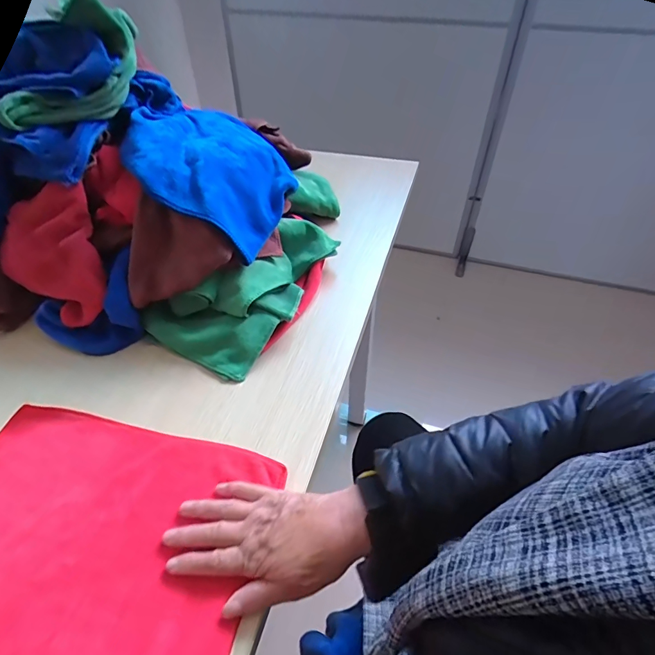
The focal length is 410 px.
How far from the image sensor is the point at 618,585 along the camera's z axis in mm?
141

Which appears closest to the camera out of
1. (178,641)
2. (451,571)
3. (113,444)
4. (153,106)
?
(451,571)

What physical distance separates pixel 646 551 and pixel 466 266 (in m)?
2.44

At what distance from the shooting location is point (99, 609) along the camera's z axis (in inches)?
13.20

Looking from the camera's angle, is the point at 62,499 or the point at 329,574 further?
the point at 62,499

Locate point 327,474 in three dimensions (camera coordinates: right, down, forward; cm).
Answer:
(0.1, 51.1, 141.2)

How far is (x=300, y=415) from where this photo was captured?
18.85 inches

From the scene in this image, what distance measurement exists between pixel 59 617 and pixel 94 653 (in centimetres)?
4.4

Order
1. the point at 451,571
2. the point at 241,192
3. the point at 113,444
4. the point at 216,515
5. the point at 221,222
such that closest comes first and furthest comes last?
the point at 451,571 < the point at 216,515 < the point at 113,444 < the point at 221,222 < the point at 241,192

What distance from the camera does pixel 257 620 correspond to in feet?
1.09

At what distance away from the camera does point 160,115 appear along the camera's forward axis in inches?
24.74

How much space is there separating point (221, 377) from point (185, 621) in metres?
0.26

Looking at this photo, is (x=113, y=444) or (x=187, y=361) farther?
(x=187, y=361)

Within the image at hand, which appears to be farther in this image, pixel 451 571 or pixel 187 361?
pixel 187 361

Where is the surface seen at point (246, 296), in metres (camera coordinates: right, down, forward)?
(-0.108, -0.041, 0.540)

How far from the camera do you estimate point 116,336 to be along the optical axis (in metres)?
0.55

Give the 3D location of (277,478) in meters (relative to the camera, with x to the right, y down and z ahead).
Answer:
(-0.051, 0.152, 0.412)

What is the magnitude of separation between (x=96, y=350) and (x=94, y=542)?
0.27m

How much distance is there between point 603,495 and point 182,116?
2.356 ft

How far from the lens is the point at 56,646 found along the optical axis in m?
0.32

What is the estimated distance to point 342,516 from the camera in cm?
33.9

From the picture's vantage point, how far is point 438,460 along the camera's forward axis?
33.1 centimetres

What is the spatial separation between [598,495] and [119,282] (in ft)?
1.79
